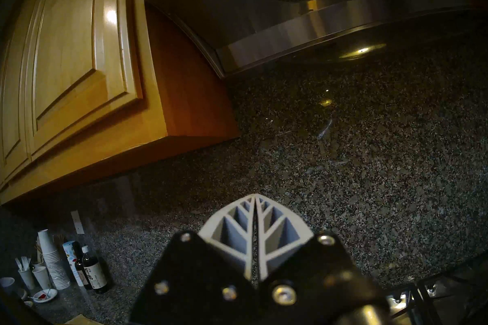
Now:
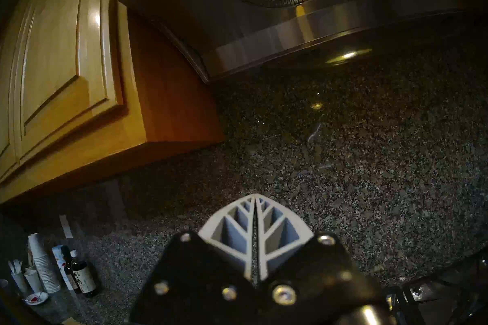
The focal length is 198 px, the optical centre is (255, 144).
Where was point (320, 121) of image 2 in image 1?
[337, 117]
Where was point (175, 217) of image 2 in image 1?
[189, 213]
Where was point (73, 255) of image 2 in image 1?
[85, 251]
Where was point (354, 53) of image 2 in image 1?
[370, 48]
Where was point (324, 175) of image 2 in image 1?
[341, 171]
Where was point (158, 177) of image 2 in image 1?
[172, 173]
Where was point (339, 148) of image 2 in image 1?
[356, 144]
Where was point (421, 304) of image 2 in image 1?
[436, 301]
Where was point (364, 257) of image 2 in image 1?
[379, 254]
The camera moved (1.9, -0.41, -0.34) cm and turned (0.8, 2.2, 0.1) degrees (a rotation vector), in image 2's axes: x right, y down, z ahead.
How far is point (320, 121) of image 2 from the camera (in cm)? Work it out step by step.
In image 1: (337, 117)
Lens distortion: small
With the camera's turn undone = (337, 117) rotated by (-0.8, -2.2, -0.1) degrees = (328, 120)
Parallax in x = 328 - 320 = 8 px, too small to triangulate
Estimated depth ~ 46.8 cm
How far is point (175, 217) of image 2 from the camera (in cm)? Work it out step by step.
In image 1: (189, 213)
Lens distortion: small
With the camera's turn undone = (189, 213) rotated by (-0.8, -2.2, -0.1) degrees = (180, 217)
Parallax in x = 180 - 175 = 5 px, too small to triangulate
Estimated depth ~ 57.0 cm
